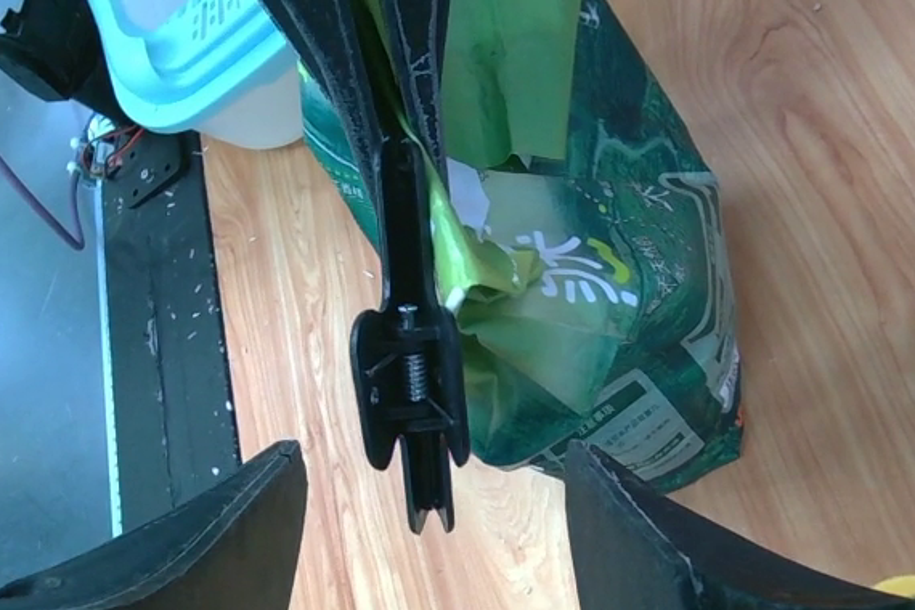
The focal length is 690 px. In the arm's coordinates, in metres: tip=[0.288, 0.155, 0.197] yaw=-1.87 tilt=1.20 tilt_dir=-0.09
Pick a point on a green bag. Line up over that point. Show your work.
Green bag: at (583, 281)
Spot straight below the gripper: (426, 469)
Gap right in the picture: about 0.031 m
Gap up in the picture: about 0.051 m
Picture right, in the arm's axes = (cos(yaw), sin(yaw)) = (cos(-1.87), sin(-1.87)) = (-0.295, -0.956)
Picture up, in the arm's axes = (-sin(yaw), cos(yaw)) = (0.956, -0.295)
Move = gap right * picture right + gap up * picture up = 0.031 * (-0.295, -0.956) + 0.051 * (0.956, -0.295) = (0.040, -0.045) m
Target = tip + move = (0.288, 0.155) + (0.040, -0.045) = (0.328, 0.110) m
Distance to move = sqrt(0.040^2 + (-0.045)^2) = 0.060 m
Already lined up (within 0.02 m)? 0.060 >= 0.02, so no
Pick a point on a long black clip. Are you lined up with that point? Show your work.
Long black clip: at (403, 337)
Spot straight below the gripper: (426, 469)
Gap right in the picture: about 0.004 m
Gap up in the picture: about 0.026 m
Picture right, in the arm's axes = (cos(yaw), sin(yaw)) = (cos(-1.87), sin(-1.87)) = (-0.295, -0.956)
Picture up, in the arm's axes = (-sin(yaw), cos(yaw)) = (0.956, -0.295)
Move = gap right * picture right + gap up * picture up = 0.004 * (-0.295, -0.956) + 0.026 * (0.956, -0.295) = (0.024, -0.011) m
Target = tip + move = (0.288, 0.155) + (0.024, -0.011) = (0.312, 0.144) m
Distance to move = sqrt(0.024^2 + (-0.011)^2) = 0.026 m
Lined up (within 0.02 m)? 0.026 >= 0.02, so no
